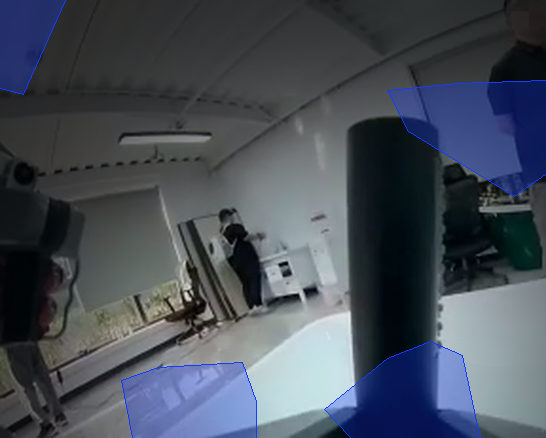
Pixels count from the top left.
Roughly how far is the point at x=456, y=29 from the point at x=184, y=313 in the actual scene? 527 cm
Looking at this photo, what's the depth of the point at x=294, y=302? 428 cm
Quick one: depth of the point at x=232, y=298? 478 cm
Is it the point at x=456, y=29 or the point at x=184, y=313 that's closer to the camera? the point at x=456, y=29
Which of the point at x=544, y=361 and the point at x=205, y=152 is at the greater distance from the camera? the point at x=205, y=152
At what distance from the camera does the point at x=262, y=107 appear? 434 cm
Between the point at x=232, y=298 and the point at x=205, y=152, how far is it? 260 cm
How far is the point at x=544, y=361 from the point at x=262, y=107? 447 cm
